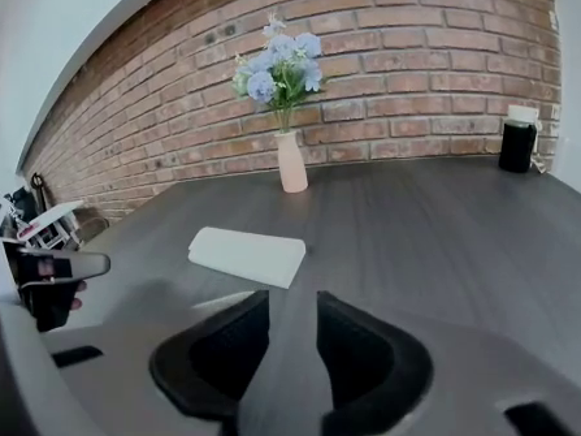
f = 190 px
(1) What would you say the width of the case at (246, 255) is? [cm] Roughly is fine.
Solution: approximately 6cm
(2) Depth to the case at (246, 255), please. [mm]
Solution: approximately 230mm
